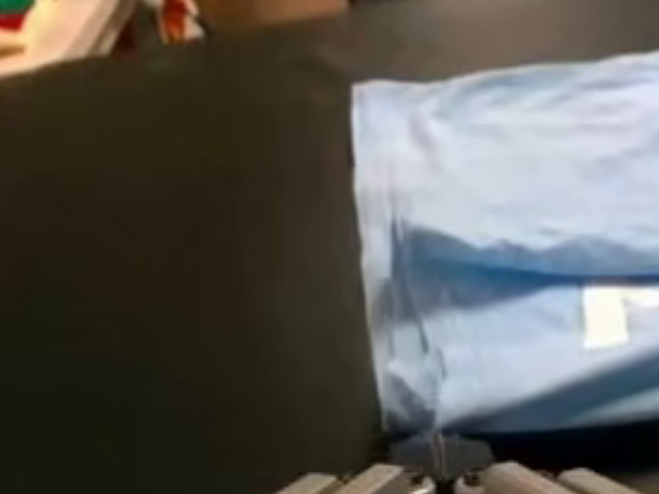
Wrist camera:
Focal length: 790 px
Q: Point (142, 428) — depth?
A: 29cm, roughly.
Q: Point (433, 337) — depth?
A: 28cm, roughly.
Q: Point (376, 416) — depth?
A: 27cm, roughly.
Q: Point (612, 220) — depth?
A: 31cm, roughly.
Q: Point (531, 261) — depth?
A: 29cm, roughly.
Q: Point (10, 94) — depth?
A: 62cm, roughly.
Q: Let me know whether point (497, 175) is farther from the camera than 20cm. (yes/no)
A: Yes
